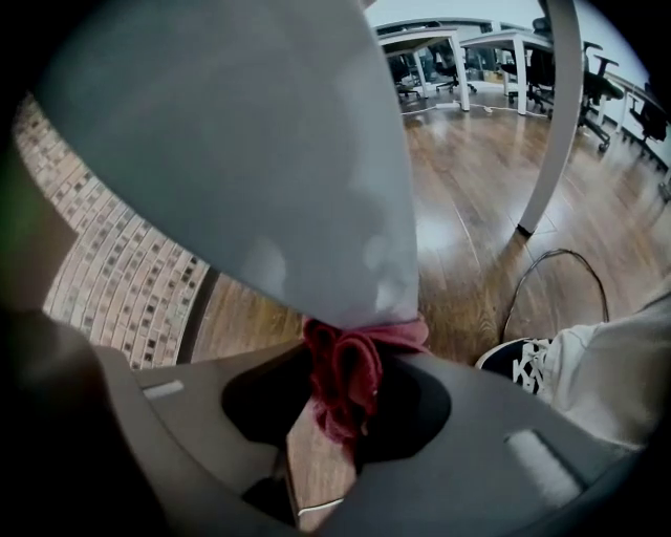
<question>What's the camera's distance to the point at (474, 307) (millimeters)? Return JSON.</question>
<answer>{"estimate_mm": 300}</answer>
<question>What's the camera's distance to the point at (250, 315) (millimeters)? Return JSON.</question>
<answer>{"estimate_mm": 598}</answer>
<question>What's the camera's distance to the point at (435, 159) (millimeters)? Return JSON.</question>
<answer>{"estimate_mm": 636}</answer>
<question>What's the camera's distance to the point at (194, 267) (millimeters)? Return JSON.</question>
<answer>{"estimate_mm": 769}</answer>
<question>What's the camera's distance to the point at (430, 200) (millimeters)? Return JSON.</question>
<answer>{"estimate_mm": 520}</answer>
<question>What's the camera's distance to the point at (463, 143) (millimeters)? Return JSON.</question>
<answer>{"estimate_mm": 629}</answer>
